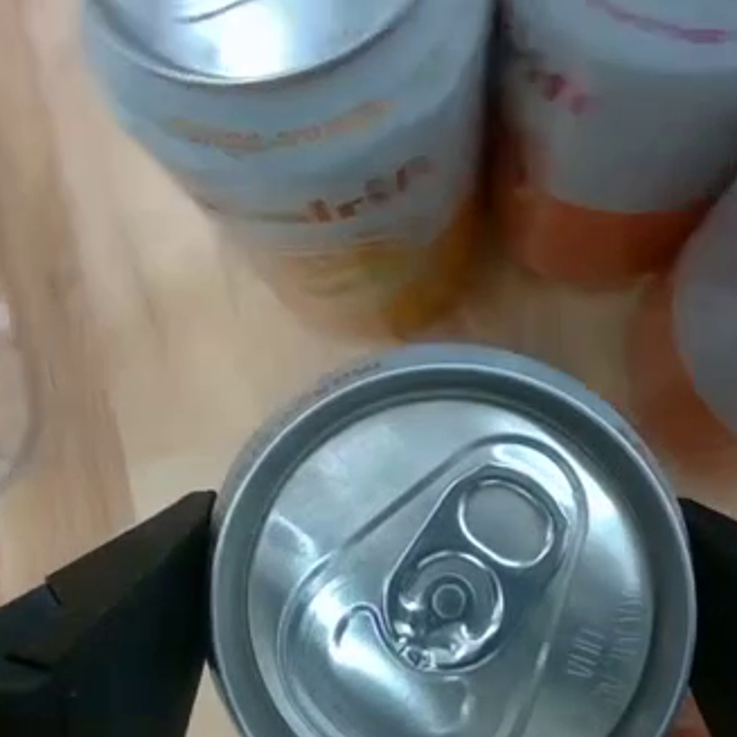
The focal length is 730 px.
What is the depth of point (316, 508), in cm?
8.9
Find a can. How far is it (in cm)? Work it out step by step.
Pixel: (451, 609)
Opposite edges: (212, 574), (690, 574)
Apparent size = 690 - 212 = 478 px
Actual size ≈ 5.6 cm
Depth = focal length × actual size / apparent size = 730 × 5.6 / 478 = 8.6 cm
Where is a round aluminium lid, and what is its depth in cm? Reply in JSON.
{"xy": [206, 37], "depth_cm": 10.3}
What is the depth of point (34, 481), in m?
0.220
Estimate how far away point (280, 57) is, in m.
0.102
